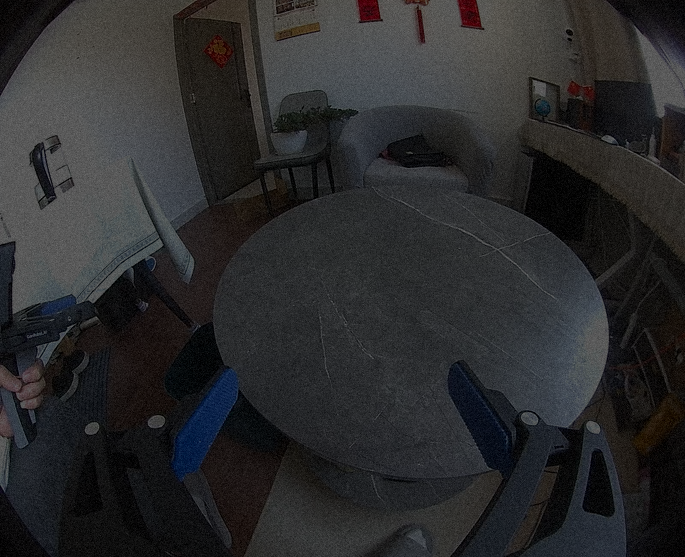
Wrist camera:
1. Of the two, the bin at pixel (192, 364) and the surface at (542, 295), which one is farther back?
bin at pixel (192, 364)
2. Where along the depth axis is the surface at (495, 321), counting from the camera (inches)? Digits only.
8.1
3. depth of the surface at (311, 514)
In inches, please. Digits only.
17.6
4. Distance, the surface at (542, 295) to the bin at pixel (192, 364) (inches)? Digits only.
27.0
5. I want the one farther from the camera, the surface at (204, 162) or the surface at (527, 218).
surface at (204, 162)
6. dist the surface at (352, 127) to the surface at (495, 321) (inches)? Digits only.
47.4
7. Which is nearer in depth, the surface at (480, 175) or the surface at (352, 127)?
surface at (480, 175)
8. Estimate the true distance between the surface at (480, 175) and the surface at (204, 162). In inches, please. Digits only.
89.3
